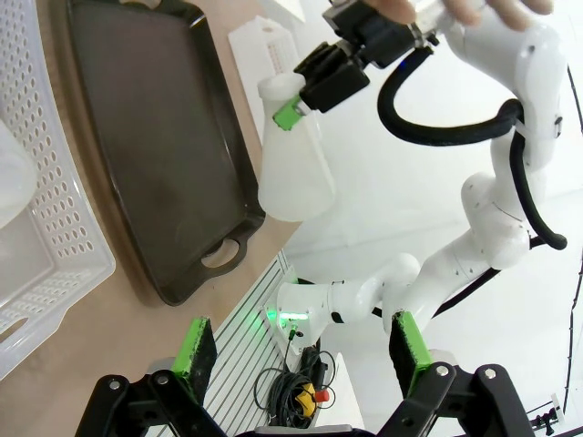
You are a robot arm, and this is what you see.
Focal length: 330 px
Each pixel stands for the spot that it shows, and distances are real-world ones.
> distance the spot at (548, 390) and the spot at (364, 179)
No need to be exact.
164 centimetres
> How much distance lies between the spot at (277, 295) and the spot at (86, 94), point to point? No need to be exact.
77 centimetres
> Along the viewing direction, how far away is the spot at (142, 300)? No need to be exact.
32 centimetres
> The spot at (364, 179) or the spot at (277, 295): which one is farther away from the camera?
the spot at (364, 179)
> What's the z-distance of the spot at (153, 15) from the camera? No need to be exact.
39 centimetres
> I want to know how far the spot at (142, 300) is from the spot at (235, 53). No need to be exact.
49 centimetres
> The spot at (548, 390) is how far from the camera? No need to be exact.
130 centimetres
